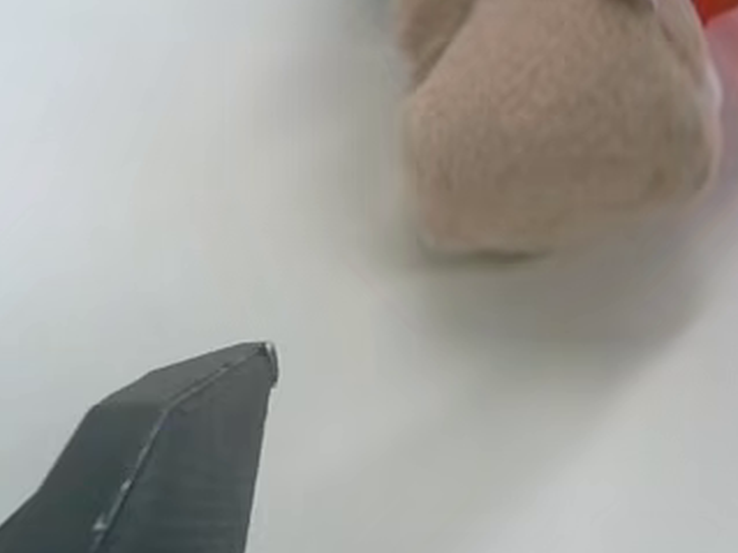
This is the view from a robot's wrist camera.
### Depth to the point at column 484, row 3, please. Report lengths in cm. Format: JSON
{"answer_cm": 19.2}

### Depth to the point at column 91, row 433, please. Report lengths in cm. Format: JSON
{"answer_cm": 7.6}

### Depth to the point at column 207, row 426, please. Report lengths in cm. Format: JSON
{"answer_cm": 8.5}

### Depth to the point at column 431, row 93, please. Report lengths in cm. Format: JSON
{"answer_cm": 18.9}

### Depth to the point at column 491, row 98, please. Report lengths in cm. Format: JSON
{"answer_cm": 18.0}

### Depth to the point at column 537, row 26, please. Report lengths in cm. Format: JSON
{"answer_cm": 17.9}

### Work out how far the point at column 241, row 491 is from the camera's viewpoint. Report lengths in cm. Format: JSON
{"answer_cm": 9.3}

